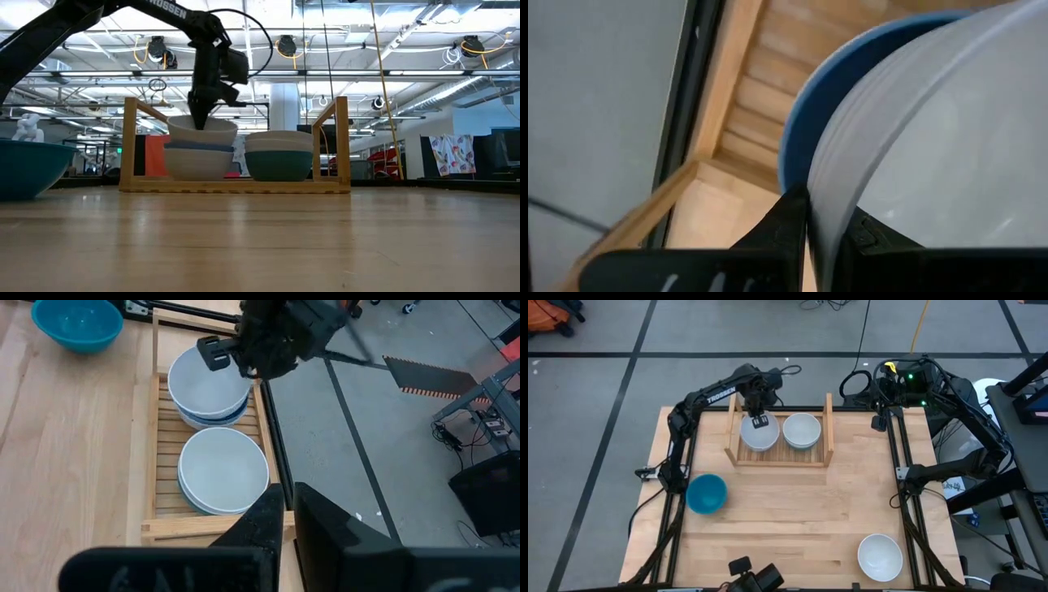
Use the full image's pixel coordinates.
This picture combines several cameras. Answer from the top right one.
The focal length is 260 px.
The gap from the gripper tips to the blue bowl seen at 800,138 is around 4.9 cm.
